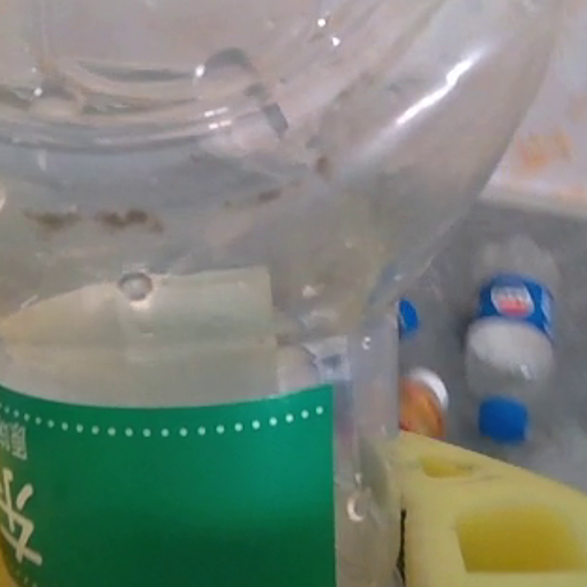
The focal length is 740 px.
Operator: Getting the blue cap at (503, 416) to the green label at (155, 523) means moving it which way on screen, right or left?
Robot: Left.
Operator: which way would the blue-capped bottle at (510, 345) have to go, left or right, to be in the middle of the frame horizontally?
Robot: Left.
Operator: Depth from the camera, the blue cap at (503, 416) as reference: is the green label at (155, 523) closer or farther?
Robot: Closer.
